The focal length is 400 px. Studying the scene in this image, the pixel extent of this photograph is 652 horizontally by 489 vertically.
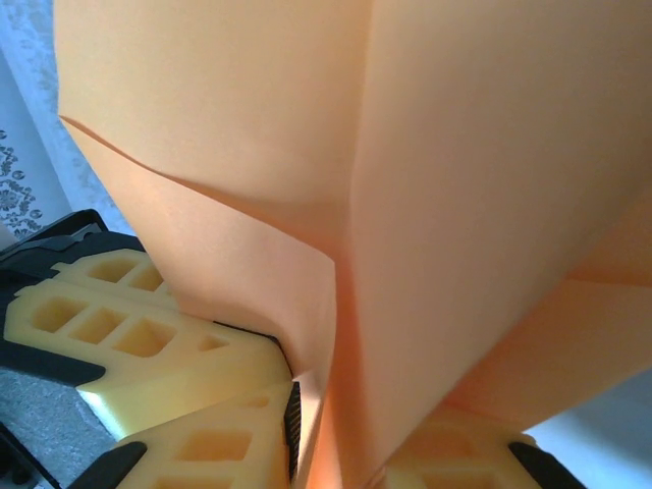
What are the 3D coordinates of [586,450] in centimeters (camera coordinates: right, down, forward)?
(5.4, 4.2, 8.3)

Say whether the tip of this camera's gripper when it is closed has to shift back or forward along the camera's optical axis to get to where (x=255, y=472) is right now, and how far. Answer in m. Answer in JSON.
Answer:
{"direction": "back", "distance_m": 0.037}

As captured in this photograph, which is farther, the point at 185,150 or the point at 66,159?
the point at 66,159

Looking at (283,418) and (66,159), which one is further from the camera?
(66,159)

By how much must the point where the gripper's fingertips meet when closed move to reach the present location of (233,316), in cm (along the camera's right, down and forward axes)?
(-2.3, -1.9, 0.5)

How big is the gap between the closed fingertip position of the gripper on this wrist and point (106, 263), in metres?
0.071

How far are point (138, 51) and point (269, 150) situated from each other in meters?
0.033

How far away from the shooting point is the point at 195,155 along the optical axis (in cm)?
8.5

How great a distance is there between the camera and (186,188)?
0.088m

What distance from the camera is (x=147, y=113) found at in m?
0.083

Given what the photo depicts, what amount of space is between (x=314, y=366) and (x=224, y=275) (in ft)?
0.098

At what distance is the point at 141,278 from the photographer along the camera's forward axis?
107 mm

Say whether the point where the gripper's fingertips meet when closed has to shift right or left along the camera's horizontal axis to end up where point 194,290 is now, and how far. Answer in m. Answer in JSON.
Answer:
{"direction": "left", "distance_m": 0.033}

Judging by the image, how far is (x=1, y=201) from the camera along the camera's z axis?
0.566 meters

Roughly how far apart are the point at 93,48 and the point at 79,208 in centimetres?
52.9

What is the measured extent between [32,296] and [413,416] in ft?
0.303

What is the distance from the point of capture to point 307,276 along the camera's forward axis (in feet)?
0.294

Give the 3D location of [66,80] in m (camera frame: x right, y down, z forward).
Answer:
(-0.056, -0.036, 0.086)

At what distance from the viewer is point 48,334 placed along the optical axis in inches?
3.38

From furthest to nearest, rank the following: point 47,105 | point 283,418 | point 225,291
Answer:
point 47,105 → point 225,291 → point 283,418

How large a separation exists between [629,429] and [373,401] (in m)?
0.048

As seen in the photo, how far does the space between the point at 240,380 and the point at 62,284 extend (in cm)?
5.4

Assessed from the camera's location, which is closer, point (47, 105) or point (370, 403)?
point (370, 403)

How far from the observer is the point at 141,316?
92 millimetres

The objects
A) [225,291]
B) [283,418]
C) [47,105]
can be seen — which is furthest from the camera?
[47,105]

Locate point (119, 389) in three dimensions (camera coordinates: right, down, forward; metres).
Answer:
(-0.038, 0.026, 0.072)

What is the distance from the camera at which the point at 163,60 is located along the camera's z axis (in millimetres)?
79
